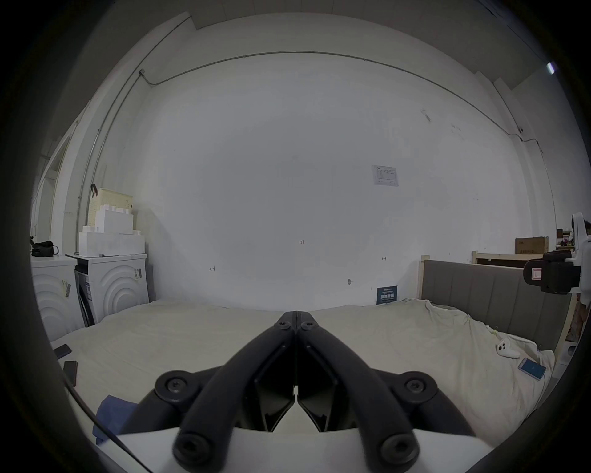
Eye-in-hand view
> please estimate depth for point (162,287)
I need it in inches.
Depth: 46 in.
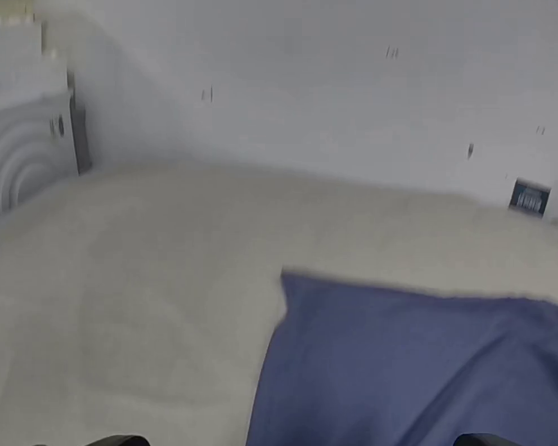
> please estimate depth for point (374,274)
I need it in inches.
Depth: 21 in.
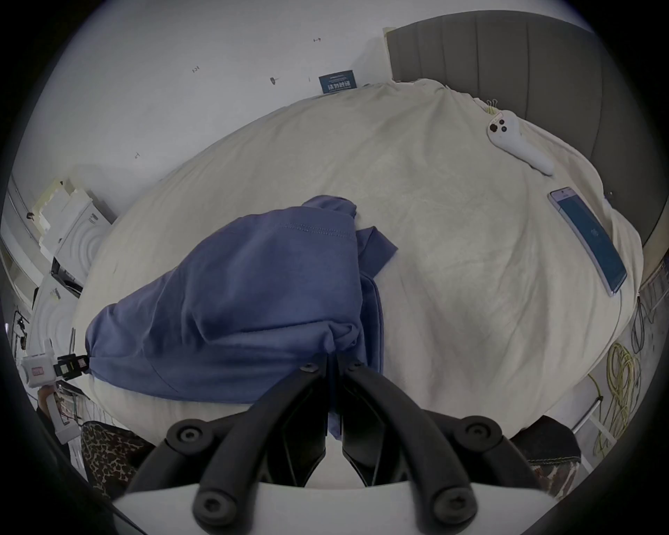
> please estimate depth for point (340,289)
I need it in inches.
Depth: 5 in.
